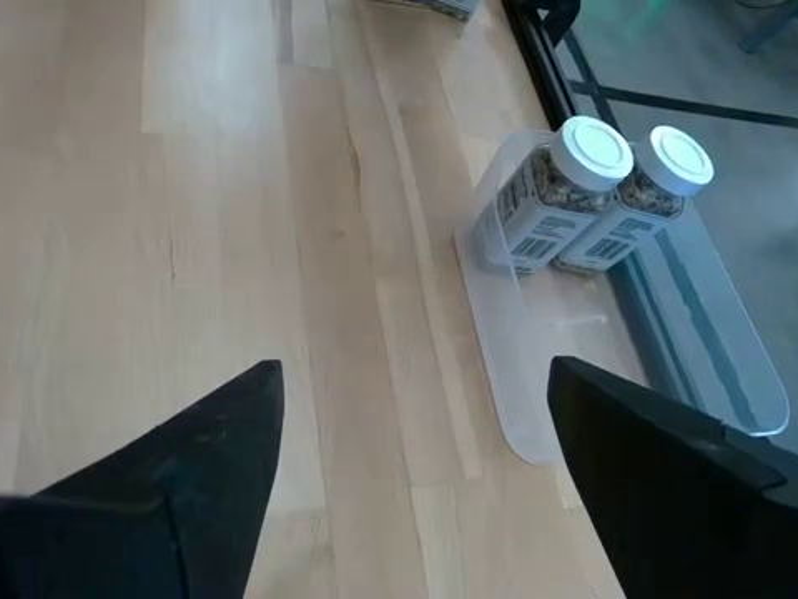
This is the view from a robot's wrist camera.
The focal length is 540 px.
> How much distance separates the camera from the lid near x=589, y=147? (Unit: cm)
about 28.9 cm
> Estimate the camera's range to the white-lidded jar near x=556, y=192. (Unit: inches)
about 11.9 in
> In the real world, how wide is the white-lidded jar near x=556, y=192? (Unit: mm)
about 55 mm
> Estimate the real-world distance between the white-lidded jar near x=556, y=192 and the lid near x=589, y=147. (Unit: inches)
about 1.1 in
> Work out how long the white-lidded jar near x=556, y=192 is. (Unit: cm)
about 10.2 cm
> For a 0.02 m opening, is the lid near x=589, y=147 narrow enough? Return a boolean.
false
